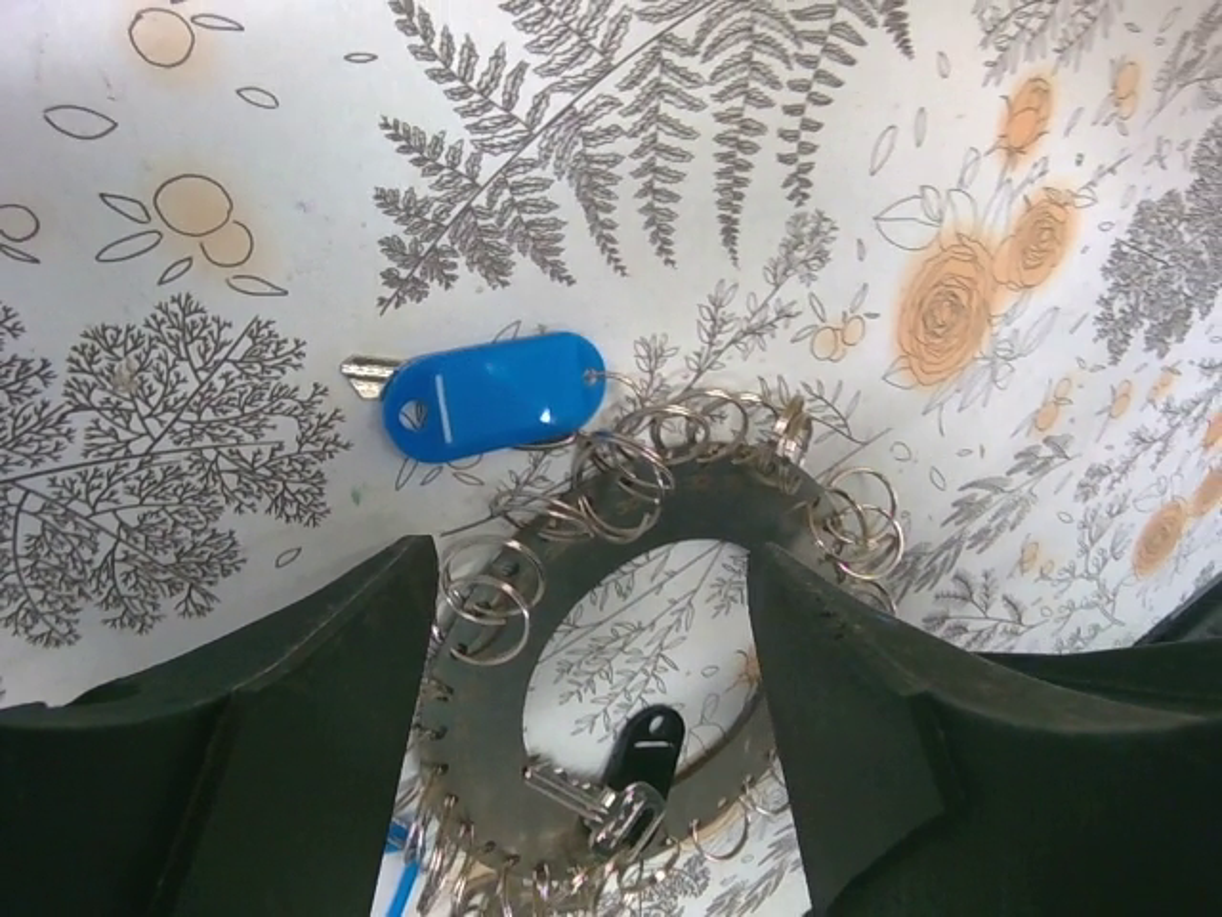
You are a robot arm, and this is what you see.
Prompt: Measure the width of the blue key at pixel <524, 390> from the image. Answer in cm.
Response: about 2.2 cm

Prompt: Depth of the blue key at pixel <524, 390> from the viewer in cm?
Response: about 15.5 cm

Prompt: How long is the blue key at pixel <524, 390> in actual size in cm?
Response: about 4.9 cm

